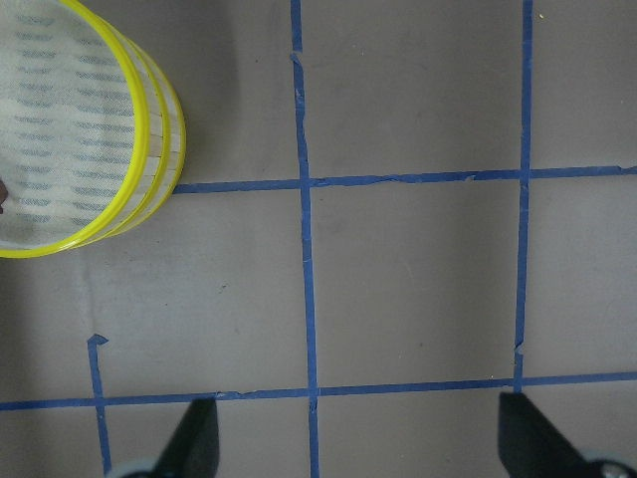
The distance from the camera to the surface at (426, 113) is 48.4 centimetres.
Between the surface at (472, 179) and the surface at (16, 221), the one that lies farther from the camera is the surface at (472, 179).
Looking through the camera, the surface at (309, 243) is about 50.4 centimetres away.
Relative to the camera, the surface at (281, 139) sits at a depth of 48.6 centimetres.
